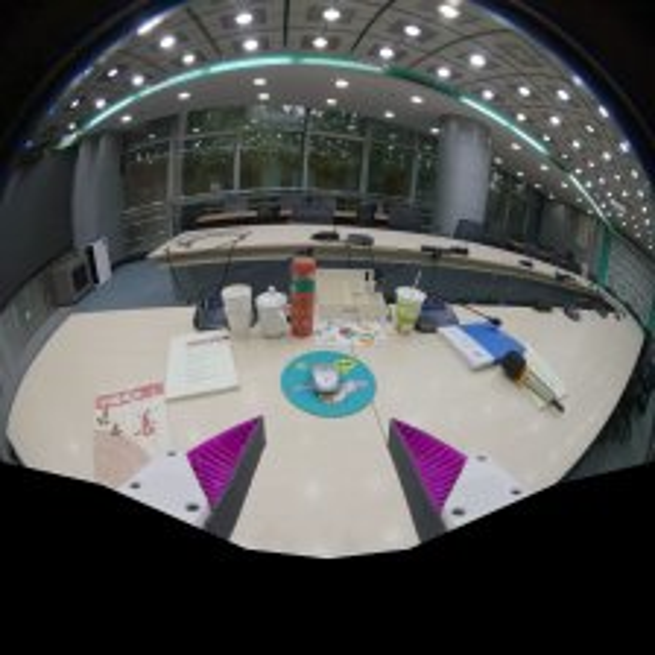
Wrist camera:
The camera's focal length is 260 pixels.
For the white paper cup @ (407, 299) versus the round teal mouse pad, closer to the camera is the round teal mouse pad.
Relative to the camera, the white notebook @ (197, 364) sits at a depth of 58 cm.
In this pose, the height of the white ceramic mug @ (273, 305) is 12 cm.
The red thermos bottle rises 22 cm from the work surface.
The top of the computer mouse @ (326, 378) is 3 cm above the work surface.
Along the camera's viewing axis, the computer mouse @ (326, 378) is 55 cm out.
